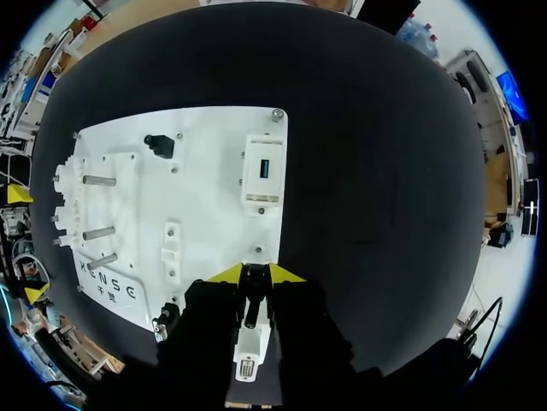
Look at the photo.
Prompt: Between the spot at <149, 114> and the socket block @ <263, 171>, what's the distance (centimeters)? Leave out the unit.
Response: 13.6

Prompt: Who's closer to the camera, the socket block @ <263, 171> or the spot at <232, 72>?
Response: socket block @ <263, 171>

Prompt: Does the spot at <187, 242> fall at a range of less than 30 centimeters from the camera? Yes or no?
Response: yes

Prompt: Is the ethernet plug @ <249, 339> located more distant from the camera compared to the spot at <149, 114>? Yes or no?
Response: no

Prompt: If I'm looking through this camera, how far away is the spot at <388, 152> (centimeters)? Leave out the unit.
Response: 14.6

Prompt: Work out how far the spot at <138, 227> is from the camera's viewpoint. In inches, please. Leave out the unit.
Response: 5.6

